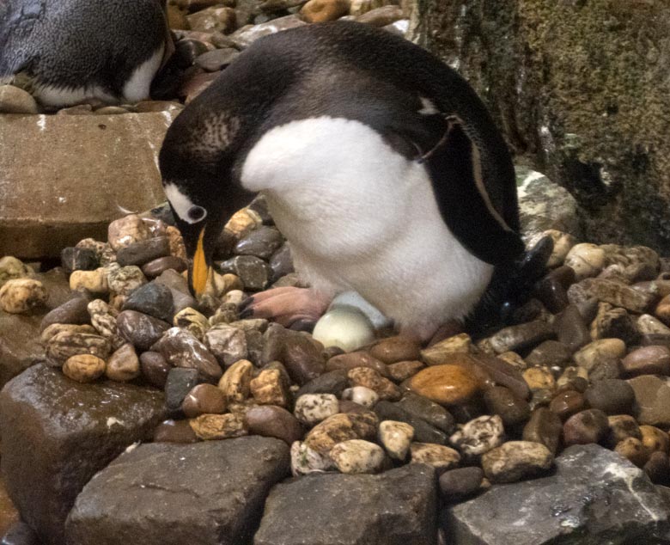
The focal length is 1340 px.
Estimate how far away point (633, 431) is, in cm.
128.8
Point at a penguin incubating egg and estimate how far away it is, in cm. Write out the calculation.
Location: (350, 171)
Opposite edges: (191, 104), (520, 243)
Span in the image = √((520 - 191)² + (243 - 104)²) = 357 px
Real span ≈ 37.4 cm
Depth = focal length · real span / span in the image = 1340 · 37.4 / 357 = 140.4 cm
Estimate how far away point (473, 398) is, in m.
1.336
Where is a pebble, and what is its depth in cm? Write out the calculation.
Location: (342, 430)
Opposite edges: (305, 441), (377, 419)
Span in the image = √((377 - 305)² + (441 - 419)²) = 75 px
Real span ≈ 7.2 cm
Depth = focal length · real span / span in the image = 1340 · 7.2 / 75 = 128.6 cm
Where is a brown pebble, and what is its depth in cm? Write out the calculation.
Location: (204, 401)
Opposite edges: (181, 406), (225, 397)
Span in the image = √((225 - 181)² + (406 - 397)²) = 45 px
Real span ≈ 4.6 cm
Depth = focal length · real span / span in the image = 1340 · 4.6 / 45 = 137.0 cm
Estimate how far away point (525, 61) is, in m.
1.766
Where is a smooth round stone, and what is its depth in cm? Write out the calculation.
Location: (516, 461)
Opposite edges: (482, 467), (552, 455)
Span in the image = √((552 - 482)² + (467 - 455)²) = 71 px
Real span ≈ 6.5 cm
Depth = focal length · real span / span in the image = 1340 · 6.5 / 71 = 122.7 cm
